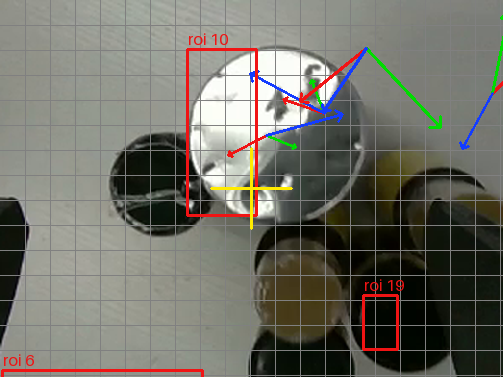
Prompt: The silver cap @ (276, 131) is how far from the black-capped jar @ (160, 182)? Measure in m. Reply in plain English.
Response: 0.068 metres

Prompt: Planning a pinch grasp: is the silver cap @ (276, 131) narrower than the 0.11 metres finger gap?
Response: Yep

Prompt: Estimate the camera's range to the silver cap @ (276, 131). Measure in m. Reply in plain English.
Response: It's roughly 0.213 metres from the lens.

